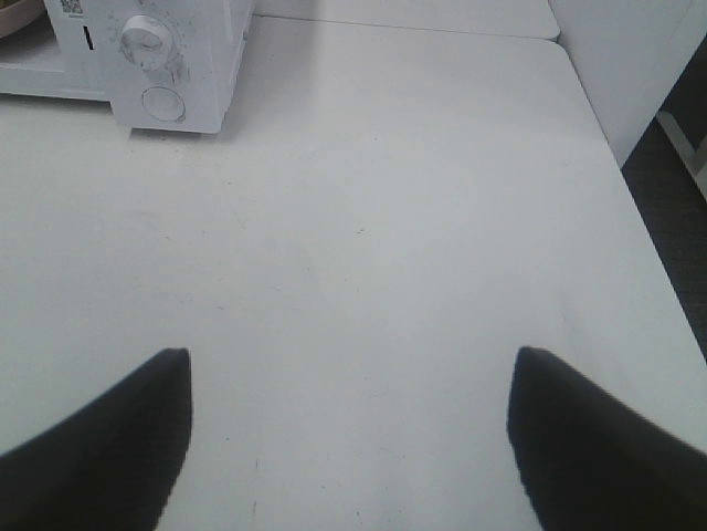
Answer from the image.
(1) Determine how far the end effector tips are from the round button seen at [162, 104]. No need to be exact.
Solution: Approximately 0.43 m.
